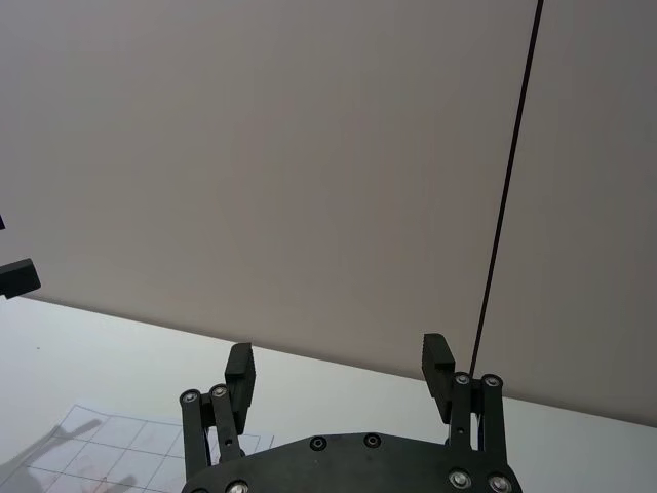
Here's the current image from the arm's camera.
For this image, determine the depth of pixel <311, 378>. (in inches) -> 17.7 in
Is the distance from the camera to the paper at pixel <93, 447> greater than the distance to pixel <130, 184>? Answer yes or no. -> no
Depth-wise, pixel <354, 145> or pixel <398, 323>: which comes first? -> pixel <354, 145>
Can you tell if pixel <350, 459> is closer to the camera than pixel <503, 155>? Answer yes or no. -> yes
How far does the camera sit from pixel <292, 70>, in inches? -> 14.6 in
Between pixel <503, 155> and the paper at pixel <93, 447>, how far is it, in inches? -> 17.7 in
